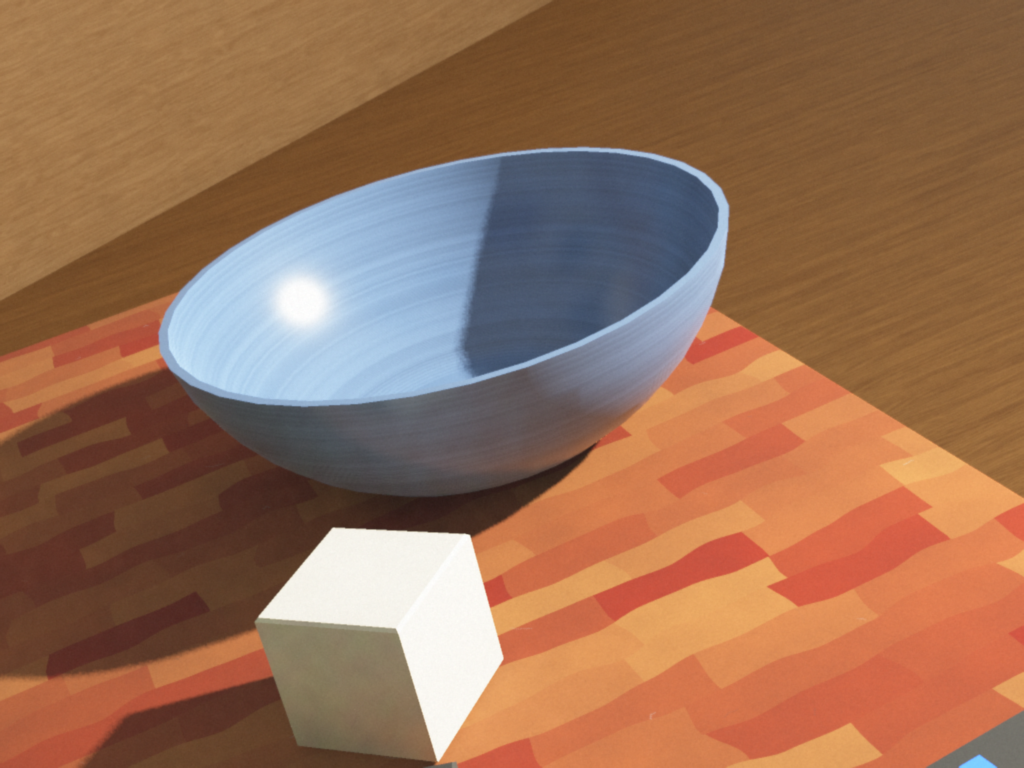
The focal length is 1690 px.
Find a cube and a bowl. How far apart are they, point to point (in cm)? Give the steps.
Cube: at (382, 642), depth ≈ 39.5 cm
Bowl: at (454, 315), depth ≈ 60.6 cm
Offset across the image ≈ 8.6 cm
Depth offset = 60.6 - 39.5 = 21.1 cm
Distance = √(offset across the image² + depth offset²) = √(8.6² + 21.1²) = 22.8 cm
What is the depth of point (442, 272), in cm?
61.2
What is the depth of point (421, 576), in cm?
41.0
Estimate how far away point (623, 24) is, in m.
4.321
